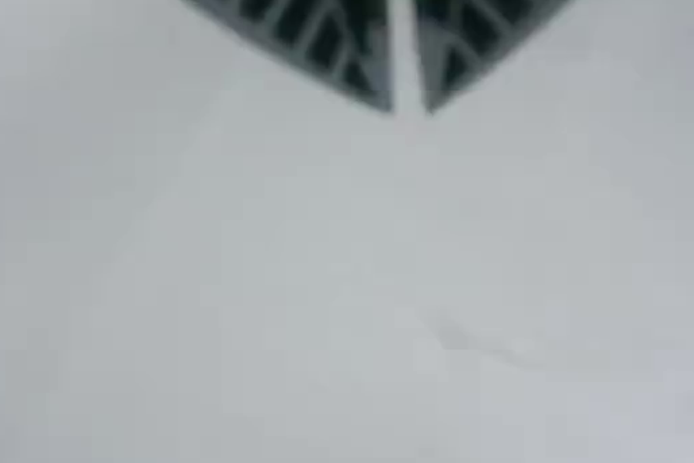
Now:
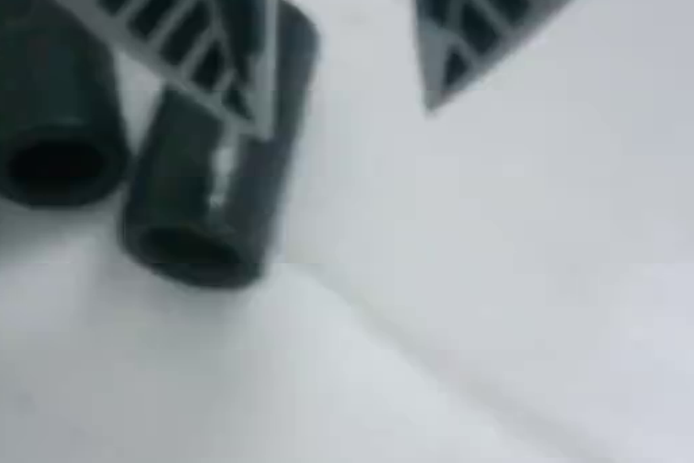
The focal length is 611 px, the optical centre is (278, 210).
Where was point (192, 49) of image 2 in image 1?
on the gripper
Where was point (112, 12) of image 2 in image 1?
on the gripper
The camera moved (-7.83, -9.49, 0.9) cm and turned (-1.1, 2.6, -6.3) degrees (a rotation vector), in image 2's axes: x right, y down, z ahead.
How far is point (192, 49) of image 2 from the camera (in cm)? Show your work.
Same point in image 1: it moves with the camera, so can't triangulate
Depth ≈ 7.6 cm
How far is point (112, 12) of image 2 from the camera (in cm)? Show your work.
Same point in image 1: it moves with the camera, so can't triangulate
Depth ≈ 6.6 cm
